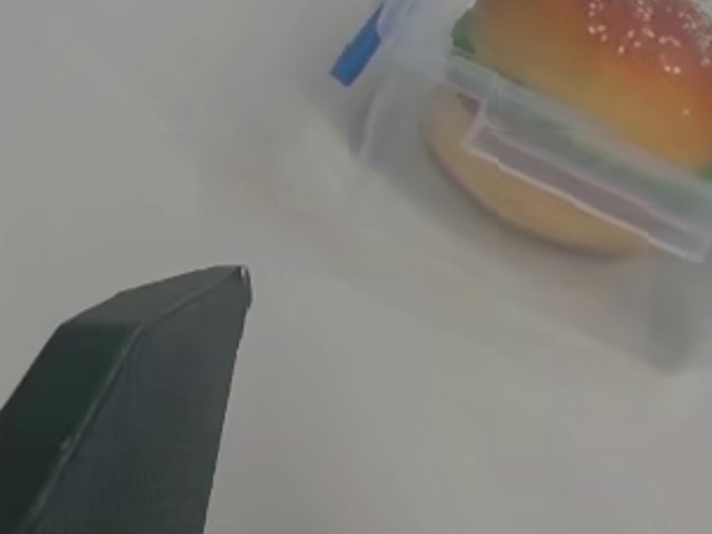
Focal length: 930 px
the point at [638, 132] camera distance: 257 millimeters.
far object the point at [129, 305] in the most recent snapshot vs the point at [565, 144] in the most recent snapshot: The point at [565, 144] in the most recent snapshot.
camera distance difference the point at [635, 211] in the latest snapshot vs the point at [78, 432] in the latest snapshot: 196 millimeters.
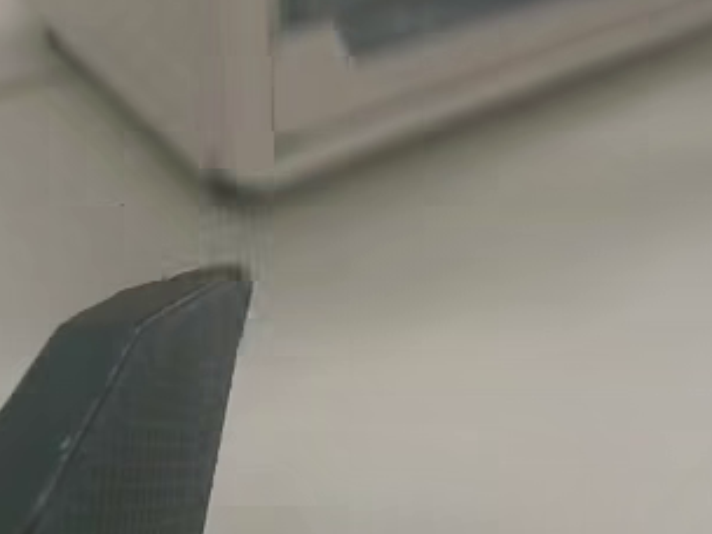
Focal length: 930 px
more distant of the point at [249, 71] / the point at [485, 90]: The point at [485, 90].
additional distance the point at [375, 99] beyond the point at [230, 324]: 168 millimeters.
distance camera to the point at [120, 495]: 72 millimeters.
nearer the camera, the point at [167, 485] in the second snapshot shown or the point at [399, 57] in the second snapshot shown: The point at [167, 485] in the second snapshot shown.
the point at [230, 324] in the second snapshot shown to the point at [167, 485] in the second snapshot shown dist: 21 millimeters.
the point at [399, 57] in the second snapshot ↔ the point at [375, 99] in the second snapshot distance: 14 millimeters.
